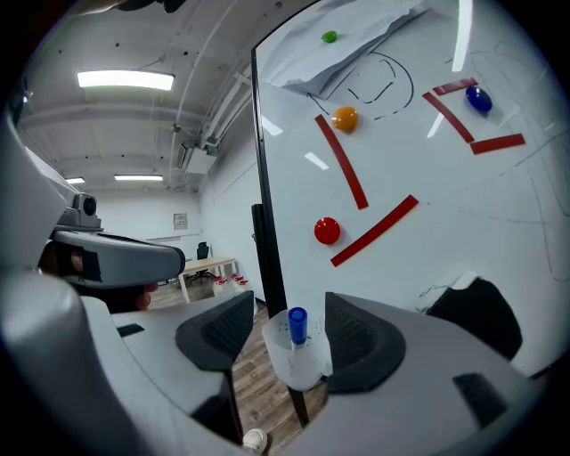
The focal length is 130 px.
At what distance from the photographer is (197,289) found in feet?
9.10

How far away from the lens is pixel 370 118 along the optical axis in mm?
104

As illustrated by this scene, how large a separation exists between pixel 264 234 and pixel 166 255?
143 millimetres

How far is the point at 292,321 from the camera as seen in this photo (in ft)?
0.32

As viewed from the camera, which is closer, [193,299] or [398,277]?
[398,277]

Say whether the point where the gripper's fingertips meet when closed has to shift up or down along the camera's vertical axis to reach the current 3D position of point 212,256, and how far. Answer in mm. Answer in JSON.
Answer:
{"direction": "down", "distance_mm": 811}

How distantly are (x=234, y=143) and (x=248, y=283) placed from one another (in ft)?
8.64

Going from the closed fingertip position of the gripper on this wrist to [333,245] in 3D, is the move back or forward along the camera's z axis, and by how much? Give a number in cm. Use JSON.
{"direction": "forward", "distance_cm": 3.7}

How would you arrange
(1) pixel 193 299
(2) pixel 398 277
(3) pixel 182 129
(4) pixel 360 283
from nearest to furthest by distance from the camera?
(2) pixel 398 277
(4) pixel 360 283
(3) pixel 182 129
(1) pixel 193 299

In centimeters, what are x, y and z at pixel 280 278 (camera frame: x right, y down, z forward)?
(-1.1, 8.2, 20.3)

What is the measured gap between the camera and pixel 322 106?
13.5cm

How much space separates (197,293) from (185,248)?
6.502ft

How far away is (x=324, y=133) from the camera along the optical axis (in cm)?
13.9

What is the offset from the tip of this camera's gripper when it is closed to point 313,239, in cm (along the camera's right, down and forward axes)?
(3.9, -3.8, 5.4)

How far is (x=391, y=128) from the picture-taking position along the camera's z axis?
9.3 cm

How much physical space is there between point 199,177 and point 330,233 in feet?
15.78

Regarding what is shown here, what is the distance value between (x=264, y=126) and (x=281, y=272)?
9.98 inches

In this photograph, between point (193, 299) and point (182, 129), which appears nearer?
point (182, 129)

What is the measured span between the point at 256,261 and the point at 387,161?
203.9 cm

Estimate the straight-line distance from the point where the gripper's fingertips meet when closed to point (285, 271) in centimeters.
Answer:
9.0

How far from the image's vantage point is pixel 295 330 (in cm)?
9.9

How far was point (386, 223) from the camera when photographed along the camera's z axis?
4.21 inches

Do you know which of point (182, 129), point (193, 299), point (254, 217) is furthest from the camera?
point (193, 299)

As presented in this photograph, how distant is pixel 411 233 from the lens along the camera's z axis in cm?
9.3

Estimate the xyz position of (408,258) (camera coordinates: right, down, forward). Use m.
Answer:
(0.108, 0.029, 0.094)

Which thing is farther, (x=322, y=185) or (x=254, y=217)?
(x=254, y=217)

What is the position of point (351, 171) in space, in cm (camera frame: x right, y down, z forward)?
(6.6, -5.7, 12.5)
